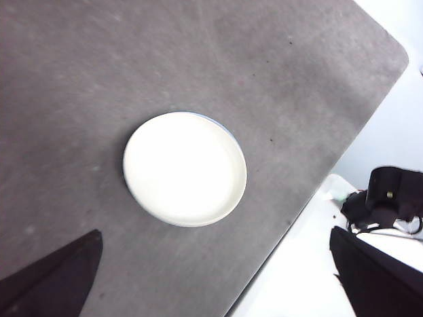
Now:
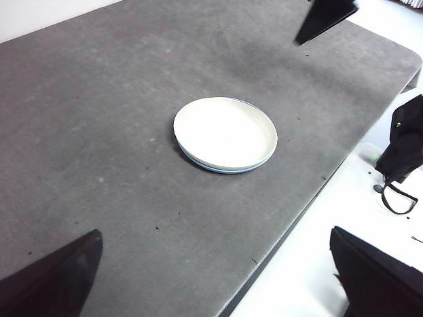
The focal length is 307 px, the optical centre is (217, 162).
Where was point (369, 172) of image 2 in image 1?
[334, 216]
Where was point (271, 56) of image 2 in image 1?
[249, 41]
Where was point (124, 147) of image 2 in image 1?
[58, 181]
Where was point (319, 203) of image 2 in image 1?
[280, 256]
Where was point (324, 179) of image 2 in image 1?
[288, 224]
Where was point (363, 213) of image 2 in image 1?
[321, 267]
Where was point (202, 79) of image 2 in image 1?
[162, 72]
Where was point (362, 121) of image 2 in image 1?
[336, 145]
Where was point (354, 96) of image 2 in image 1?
[333, 109]
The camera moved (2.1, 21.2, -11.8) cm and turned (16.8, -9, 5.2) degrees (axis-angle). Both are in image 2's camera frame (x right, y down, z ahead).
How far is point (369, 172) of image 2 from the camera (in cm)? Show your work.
Same point in image 1: (334, 216)
Lens distortion: small
Corrected for the turn = (334, 216) rotated by (-16.8, 9, -5.2) degrees = (419, 310)
Parallax in y = 310 − 172 = 138 px
Pixels from centre = 310 − 162 = 148 px
Depth = (focal length × move down − pixels from centre × move ahead) / parallax = (307 × 21.2 − 148 × (-11.8)) / 138 = (6508.4 − (-1746.4)) / 138 = 8254.8 / 138 = 59.8 cm
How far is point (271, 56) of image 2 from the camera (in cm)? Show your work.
Same point in image 1: (249, 41)
Lens distortion: small
Corrected for the turn = (249, 41) rotated by (-16.8, 9, -5.2) degrees = (288, 131)
Parallax in y = 131 − 56 = 75 px
Pixels from centre = 131 − 162 = -31 px
Depth = (focal length × move down − pixels from centre × move ahead) / parallax = (307 × 21.2 − (-31) × (-11.8)) / 75 = (6508.4 − 365.8) / 75 = 6142.6 / 75 = 81.9 cm
